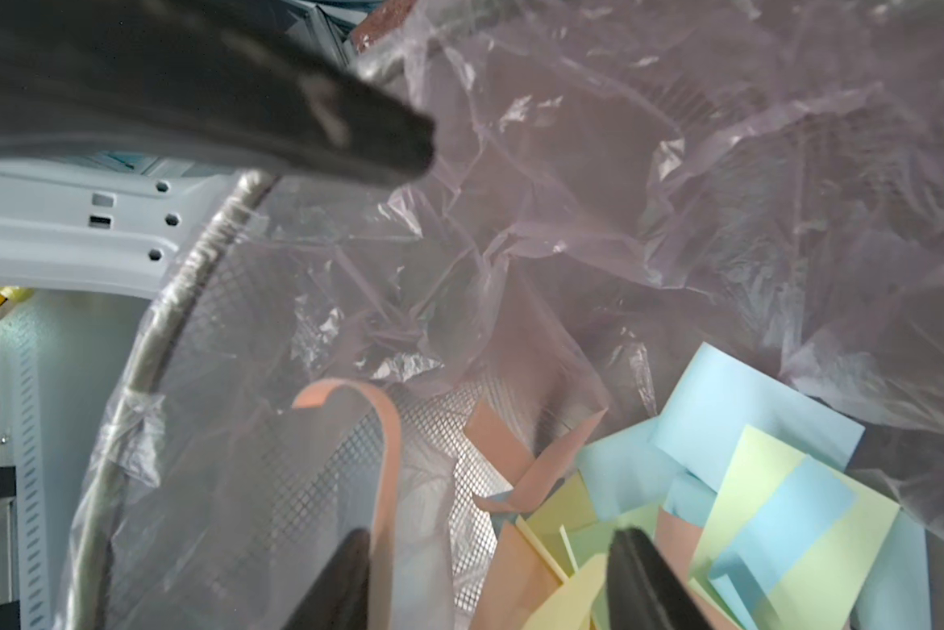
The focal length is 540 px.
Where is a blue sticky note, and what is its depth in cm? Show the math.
Location: (894, 621)
Endpoints: (855, 605), (930, 602)
Apparent size = sqrt((930 - 855)**2 + (605 - 602)**2) = 75 px
Real size ~ 2.6 cm
Depth = focal length * real size / apparent size = 540 * 2.6 / 75 = 18.7 cm
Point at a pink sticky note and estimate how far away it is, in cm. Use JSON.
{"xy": [555, 460], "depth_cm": 27.3}
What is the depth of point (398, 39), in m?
0.13
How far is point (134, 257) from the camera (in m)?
0.26
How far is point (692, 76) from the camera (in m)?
0.12
